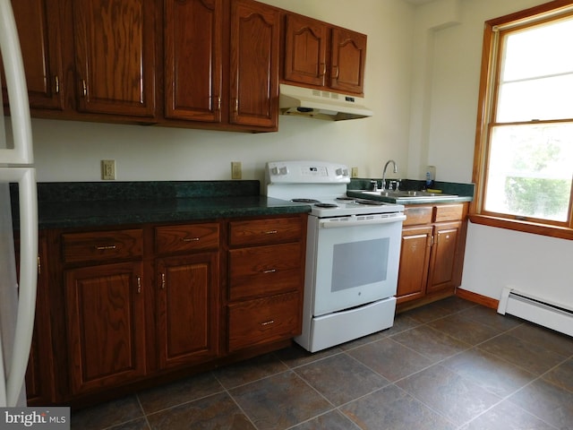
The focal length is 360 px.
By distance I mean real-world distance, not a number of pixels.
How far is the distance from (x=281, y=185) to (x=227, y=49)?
0.95 metres

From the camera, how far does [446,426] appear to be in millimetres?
1666

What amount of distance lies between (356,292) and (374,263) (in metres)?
0.24

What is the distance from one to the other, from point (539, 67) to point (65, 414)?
3.74 meters

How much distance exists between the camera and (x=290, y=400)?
71.5 inches

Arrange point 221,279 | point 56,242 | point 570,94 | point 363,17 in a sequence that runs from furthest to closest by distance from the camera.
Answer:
point 363,17 → point 570,94 → point 221,279 → point 56,242

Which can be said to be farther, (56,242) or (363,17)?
(363,17)

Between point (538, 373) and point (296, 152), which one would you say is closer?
point (538, 373)

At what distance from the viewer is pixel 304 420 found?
1.68m

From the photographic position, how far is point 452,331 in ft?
8.67

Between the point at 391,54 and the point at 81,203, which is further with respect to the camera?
the point at 391,54

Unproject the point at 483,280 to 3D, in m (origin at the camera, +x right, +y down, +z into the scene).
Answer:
(1.74, 0.58, 3.19)

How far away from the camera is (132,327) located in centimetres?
171

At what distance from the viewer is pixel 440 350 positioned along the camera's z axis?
93.2 inches

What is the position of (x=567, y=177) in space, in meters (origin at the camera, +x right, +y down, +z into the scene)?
(2.08, -0.27, 2.67)

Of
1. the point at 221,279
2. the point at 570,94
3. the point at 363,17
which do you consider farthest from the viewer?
the point at 363,17

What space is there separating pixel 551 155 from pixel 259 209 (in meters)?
2.36

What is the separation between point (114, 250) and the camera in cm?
161

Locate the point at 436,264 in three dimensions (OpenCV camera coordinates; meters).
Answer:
(1.27, 0.42, 3.06)

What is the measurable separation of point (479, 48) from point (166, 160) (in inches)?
111

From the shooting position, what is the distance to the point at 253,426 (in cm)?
163

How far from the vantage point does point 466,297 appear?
130 inches

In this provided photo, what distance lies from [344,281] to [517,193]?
1.79 meters
